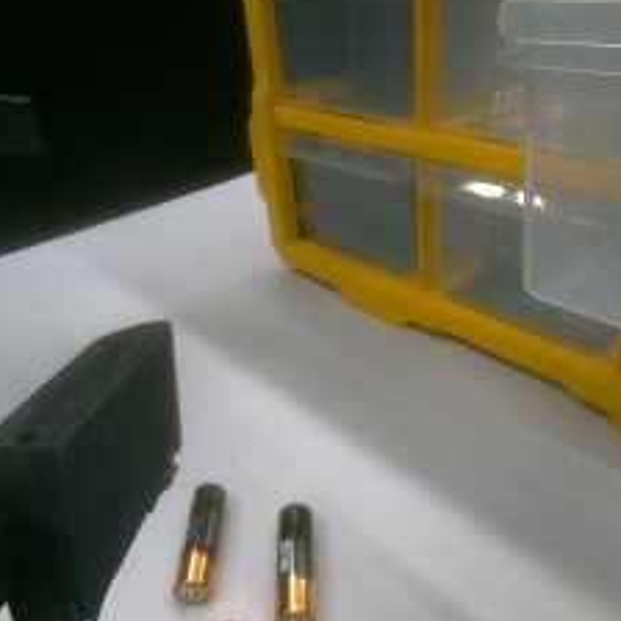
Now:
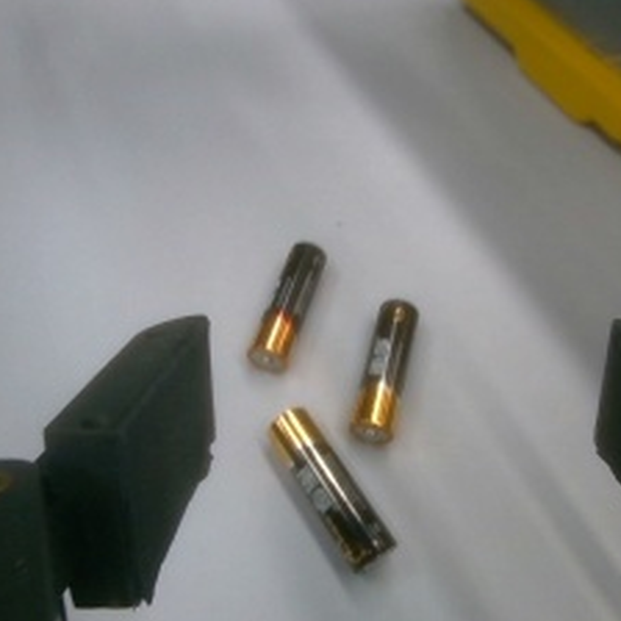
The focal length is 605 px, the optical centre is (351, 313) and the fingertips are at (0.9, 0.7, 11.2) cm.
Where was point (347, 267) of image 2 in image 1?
[245, 494]
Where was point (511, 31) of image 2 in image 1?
[331, 277]
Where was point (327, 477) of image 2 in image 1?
out of view
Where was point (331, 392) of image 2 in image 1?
[253, 600]
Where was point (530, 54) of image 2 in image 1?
[350, 289]
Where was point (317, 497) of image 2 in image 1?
out of view
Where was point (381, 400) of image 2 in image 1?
[295, 590]
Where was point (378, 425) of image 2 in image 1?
[298, 612]
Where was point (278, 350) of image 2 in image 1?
[199, 580]
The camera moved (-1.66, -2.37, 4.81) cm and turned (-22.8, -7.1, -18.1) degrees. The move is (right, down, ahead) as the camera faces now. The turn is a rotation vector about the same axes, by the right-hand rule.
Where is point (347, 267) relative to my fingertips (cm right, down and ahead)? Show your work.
Same point in image 1: (245, 494)
Lens distortion: small
With the camera's turn undone = (245, 494) rotated by (22.8, 7.1, 18.1) degrees = (311, 222)
Parallax in y = 222 − 267 = -45 px
Pixels from centre = 222 − 313 = -91 px
Depth = (focal length × move down − pixels from centre × move ahead) / parallax = (605 × (-2.37) − (-91) × 4.81) / (-45) = (-1433.85 − (-437.71)) / (-45) = -996.14 / (-45) = 22.1 cm
Right of the camera = (x − centre x) × depth / focal length = (347 − 351) × 22.1 / 605 = -0.1 cm
Down from the camera = (y − centre y) × depth / focal length = (267 − 313) × 22.1 / 605 = -1.7 cm
Offset = (right, down, depth) − fingertips = (-0.1, -1.7, 22.1) − (0.9, 0.7, 11.2) = (-1.0, -2.4, 10.9) cm
Would closing now pinch that exact spot? no
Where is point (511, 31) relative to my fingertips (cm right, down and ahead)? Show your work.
Same point in image 1: (331, 277)
Lens distortion: small
With the camera's turn undone = (331, 277) rotated by (22.8, 7.1, 18.1) degrees = (463, 26)
Parallax in x = 463 − 511 = -48 px
Pixels from centre = 463 − 351 = 112 px
Depth = (focal length × move right − pixels from centre × move ahead) / parallax = (605 × (-1.66) − 112 × 4.81) / (-48) = (-1004.3 − 538.72) / (-48) = -1543.02 / (-48) = 32.1 cm
Right of the camera ≈ 8.6 cm
Down from the camera ≈ -15.1 cm
Offset = (right, down, depth) − fingertips = (8.6, -15.1, 32.1) − (0.9, 0.7, 11.2) = (7.7, -15.8, 20.9) cm
Would closing now pinch that exact spot? no
